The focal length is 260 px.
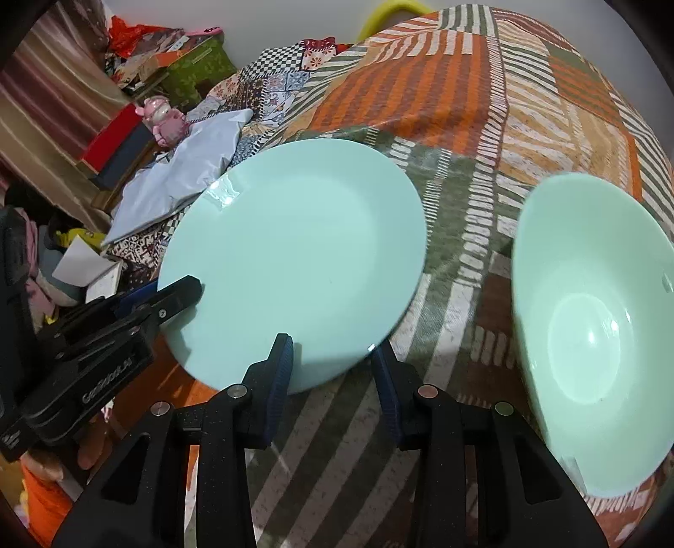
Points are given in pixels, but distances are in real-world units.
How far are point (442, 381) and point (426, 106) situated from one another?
0.21m

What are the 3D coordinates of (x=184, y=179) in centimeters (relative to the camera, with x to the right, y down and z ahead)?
(-28.4, -19.7, 42.6)

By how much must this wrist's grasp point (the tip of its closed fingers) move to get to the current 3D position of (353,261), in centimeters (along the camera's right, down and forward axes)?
(1.1, -4.6, 0.8)

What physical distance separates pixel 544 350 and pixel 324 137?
209mm

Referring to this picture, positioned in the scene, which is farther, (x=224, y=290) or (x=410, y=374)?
(x=224, y=290)

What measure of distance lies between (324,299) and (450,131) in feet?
0.56

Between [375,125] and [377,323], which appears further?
[375,125]

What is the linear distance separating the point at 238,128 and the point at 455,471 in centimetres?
66.4

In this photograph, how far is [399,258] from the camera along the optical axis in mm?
125

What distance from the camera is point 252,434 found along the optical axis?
6.2 centimetres

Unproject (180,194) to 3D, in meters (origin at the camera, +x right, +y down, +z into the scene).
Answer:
(-0.276, -0.160, 0.410)

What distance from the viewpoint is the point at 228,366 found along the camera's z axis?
0.13 meters

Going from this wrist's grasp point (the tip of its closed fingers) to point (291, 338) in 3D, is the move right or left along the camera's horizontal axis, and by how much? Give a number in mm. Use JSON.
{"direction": "left", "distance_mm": 19}

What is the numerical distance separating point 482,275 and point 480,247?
17 mm

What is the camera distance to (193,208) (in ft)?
0.61

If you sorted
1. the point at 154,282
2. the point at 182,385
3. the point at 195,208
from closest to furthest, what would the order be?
the point at 182,385
the point at 154,282
the point at 195,208

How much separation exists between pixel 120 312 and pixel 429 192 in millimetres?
219

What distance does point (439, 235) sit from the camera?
13.2 cm

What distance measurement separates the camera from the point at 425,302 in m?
0.12

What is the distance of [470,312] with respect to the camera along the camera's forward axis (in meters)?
0.11

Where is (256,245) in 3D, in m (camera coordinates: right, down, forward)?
(-0.047, -0.022, 0.163)

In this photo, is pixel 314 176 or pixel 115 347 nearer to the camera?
pixel 115 347

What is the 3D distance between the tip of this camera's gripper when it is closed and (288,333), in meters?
0.02

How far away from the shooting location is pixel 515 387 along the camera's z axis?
87 millimetres

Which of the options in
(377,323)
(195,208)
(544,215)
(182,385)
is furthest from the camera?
(195,208)

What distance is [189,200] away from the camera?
0.42 m

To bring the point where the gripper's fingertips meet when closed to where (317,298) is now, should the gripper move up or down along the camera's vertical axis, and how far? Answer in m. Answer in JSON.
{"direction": "up", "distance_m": 0.027}
